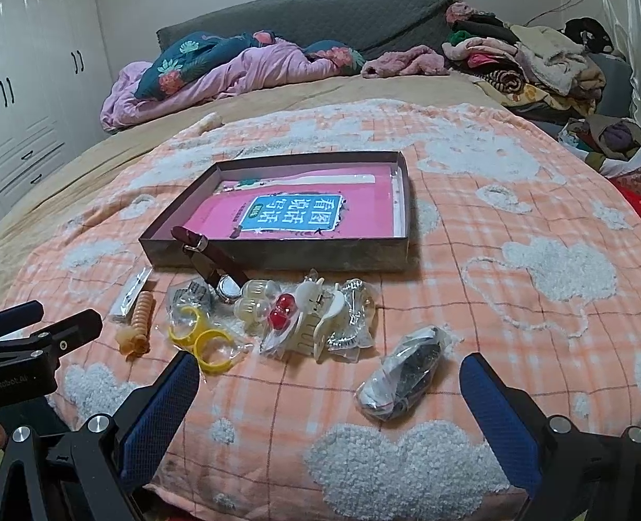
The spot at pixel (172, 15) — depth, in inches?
Maybe 72.5 in.
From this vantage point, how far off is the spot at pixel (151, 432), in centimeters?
Somewhere near 7.5 cm.
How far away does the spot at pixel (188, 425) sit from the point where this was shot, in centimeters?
About 22.0 cm.
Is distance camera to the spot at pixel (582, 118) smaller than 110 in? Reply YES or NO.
YES
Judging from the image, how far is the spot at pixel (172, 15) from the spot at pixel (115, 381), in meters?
~2.837 m
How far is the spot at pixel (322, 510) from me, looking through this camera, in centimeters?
18.6 cm, roughly.
